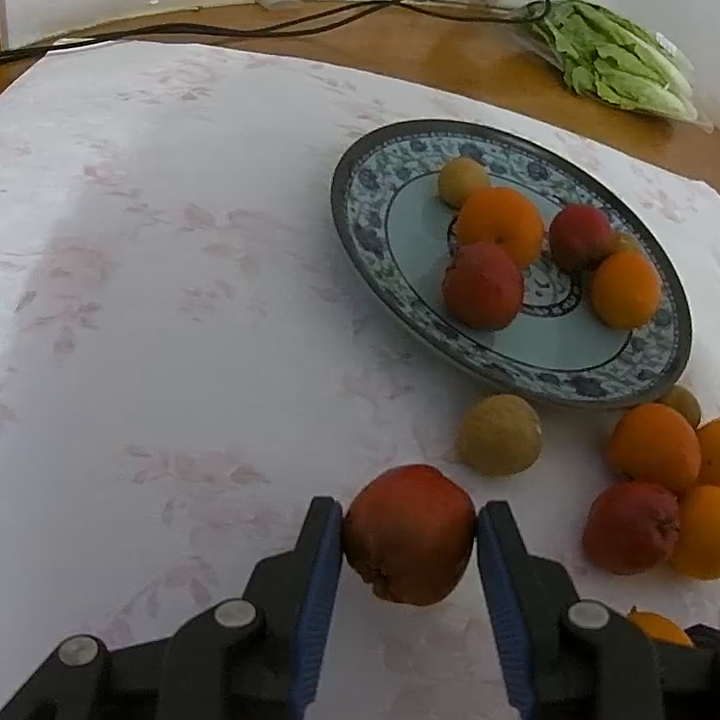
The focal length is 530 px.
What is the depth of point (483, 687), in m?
0.132
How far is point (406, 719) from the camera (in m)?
0.122
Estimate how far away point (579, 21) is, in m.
0.417
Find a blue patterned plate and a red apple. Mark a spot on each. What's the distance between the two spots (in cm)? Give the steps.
Blue patterned plate: at (671, 353), depth ≈ 21.3 cm
Red apple: at (413, 533), depth ≈ 11.1 cm
Offset in the image plane ≈ 12.4 cm
Depth offset = 21.3 − 11.1 = 10.2 cm
Straight-line distance = √(offset in the image plane² + depth offset²) = √(12.4² + 10.2²) = 16.1 cm
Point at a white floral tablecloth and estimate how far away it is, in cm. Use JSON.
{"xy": [39, 350], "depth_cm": 14.4}
